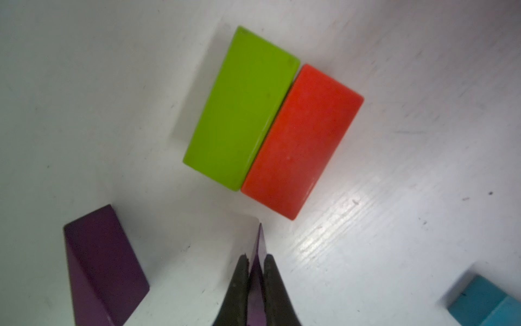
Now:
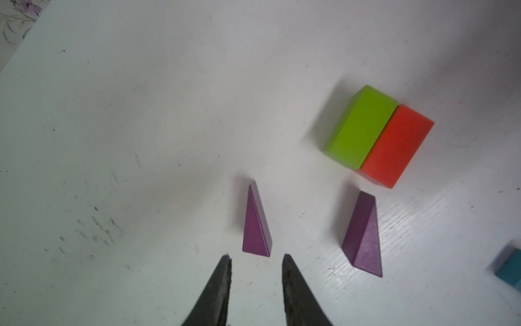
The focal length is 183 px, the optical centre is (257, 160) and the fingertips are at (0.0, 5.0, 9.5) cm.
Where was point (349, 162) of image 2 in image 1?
[222, 178]
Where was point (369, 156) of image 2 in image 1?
[253, 166]
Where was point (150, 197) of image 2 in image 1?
out of view
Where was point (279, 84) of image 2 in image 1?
[123, 36]
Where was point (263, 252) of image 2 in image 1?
[106, 324]
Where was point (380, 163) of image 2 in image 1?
[272, 179]
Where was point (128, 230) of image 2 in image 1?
out of view
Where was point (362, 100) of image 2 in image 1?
[232, 54]
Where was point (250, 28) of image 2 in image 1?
out of view
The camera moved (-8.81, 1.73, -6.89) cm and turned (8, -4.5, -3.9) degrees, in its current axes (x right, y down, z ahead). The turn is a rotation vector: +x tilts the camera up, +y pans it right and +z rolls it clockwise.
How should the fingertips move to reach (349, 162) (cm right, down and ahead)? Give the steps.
In image 1: (222, 178)
Lens distortion: small
Without the rotation = (222, 178) rotated by (-8, 4.5, 3.9) degrees = (234, 202)
Shift in x = 234 - 349 = -115 px
Pixels from centre = 234 - 257 = -23 px
Depth = (focal length · move right - pixels from centre · move ahead) / shift = (183 · (-8.81) - (-23) · (-6.89)) / (-115) = (-1612.23 - 158.47) / (-115) = -1770.7 / (-115) = 15.4 cm
Right of the camera = (x - centre x) · depth / focal length = (349 - 257) · 15.4 / 183 = 7.7 cm
Down from the camera = (y - centre y) · depth / focal length = (162 - 160) · 15.4 / 183 = 0.2 cm
Offset = (right, down, depth) - fingertips = (7.7, 0.2, 15.4) - (0.0, 5.0, 9.5) = (7.7, -4.8, 5.9) cm
If I closed now, would that point be between the fingertips? no
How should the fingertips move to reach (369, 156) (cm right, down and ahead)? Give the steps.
In image 1: (253, 166)
Lens distortion: small
Without the rotation = (253, 166) rotated by (-8, 4.5, 3.9) degrees = (266, 192)
Shift in x = 266 - 369 = -103 px
Pixels from centre = 266 - 257 = 9 px
Depth = (focal length · move right - pixels from centre · move ahead) / shift = (183 · (-8.81) - 9 · (-6.89)) / (-103) = (-1612.23 - (-62.01)) / (-103) = -1550.22 / (-103) = 15.1 cm
Right of the camera = (x - centre x) · depth / focal length = (369 - 257) · 15.1 / 183 = 9.2 cm
Down from the camera = (y - centre y) · depth / focal length = (156 - 160) · 15.1 / 183 = -0.3 cm
Offset = (right, down, depth) - fingertips = (9.2, -0.3, 15.1) - (0.0, 5.0, 9.5) = (9.2, -5.3, 5.6) cm
If I closed now, would that point be between the fingertips? no
